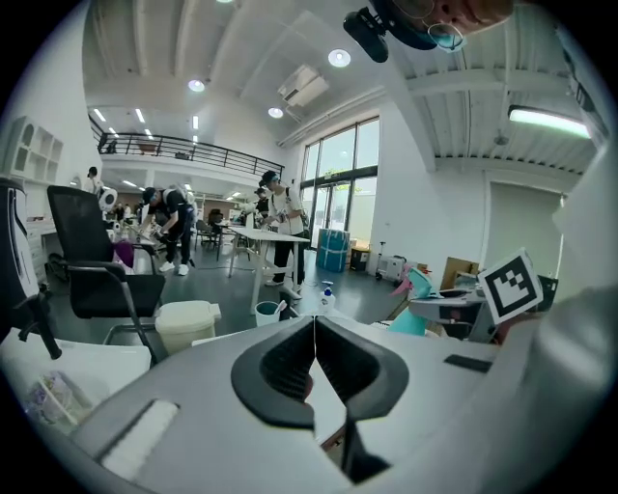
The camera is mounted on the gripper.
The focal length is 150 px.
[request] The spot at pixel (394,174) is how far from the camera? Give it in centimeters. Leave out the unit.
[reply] 281.3
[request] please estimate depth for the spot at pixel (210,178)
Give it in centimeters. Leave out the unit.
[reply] 444.4
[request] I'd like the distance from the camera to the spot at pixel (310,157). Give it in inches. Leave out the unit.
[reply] 209.1
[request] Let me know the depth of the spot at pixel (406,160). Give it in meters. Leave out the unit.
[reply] 2.582
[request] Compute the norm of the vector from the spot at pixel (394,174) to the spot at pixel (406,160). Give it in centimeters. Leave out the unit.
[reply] 39.7
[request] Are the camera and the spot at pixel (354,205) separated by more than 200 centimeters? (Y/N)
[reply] Y.
